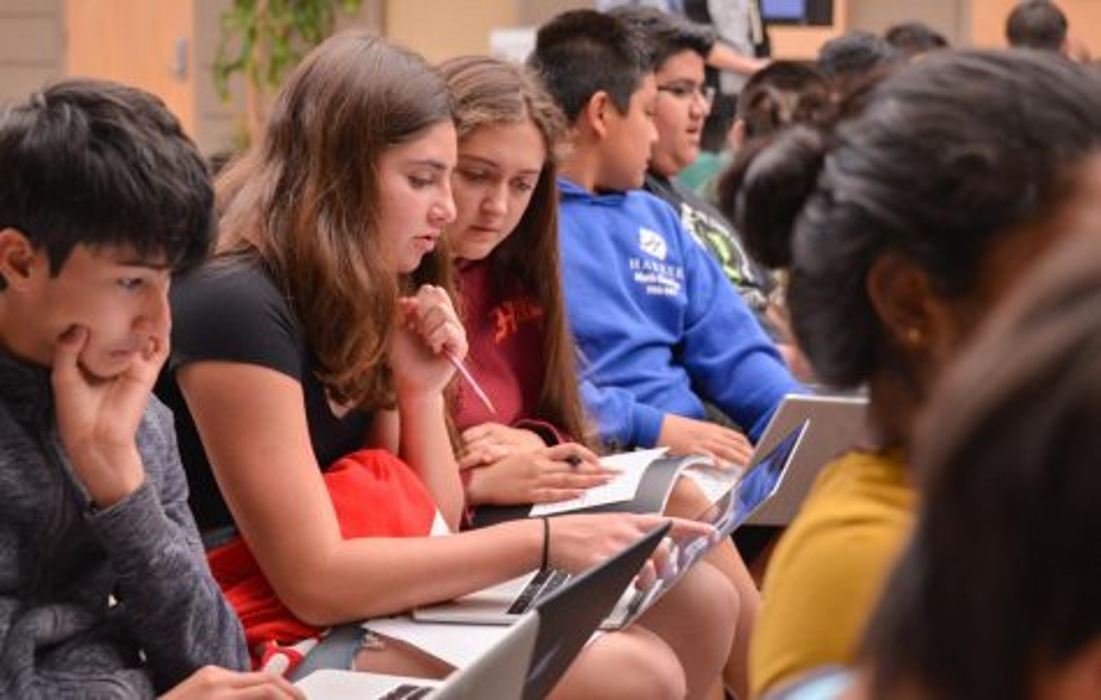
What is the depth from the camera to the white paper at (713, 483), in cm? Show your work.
Edges: (689, 465), (722, 499)
Actual size parallel to the image plane: about 5.0 cm
Size in pixels = sqrt((722 - 689)^2 + (499 - 465)^2) = 47 px
Focal length: about 3600 px
Depth = focal length * actual size / size in pixels = 3600 * 5.0 / 47 = 383.0 cm
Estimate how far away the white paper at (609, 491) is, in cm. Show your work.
Edges: (530, 513), (667, 450)
Actual size parallel to the image plane: about 15.2 cm
Size in pixels = sqrt((667 - 530)^2 + (513 - 450)^2) = 151 px
Depth = focal length * actual size / size in pixels = 3600 * 15.2 / 151 = 362.4 cm
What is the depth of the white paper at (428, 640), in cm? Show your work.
Edges: (363, 624), (502, 637)
Actual size parallel to the image plane: about 12.7 cm
Size in pixels = sqrt((502 - 363)^2 + (637 - 624)^2) = 140 px
Depth = focal length * actual size / size in pixels = 3600 * 12.7 / 140 = 326.6 cm
